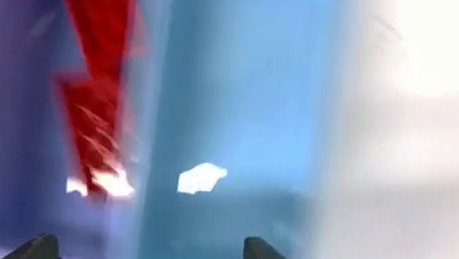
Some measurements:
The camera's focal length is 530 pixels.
Should the camera pan right to bring the periwinkle bin located at (29,37) to the centre of the shot? No.
Swinging the camera to the left, is the periwinkle bin located at (29,37) lost from view earlier or later than the middle of the current shot? Later.
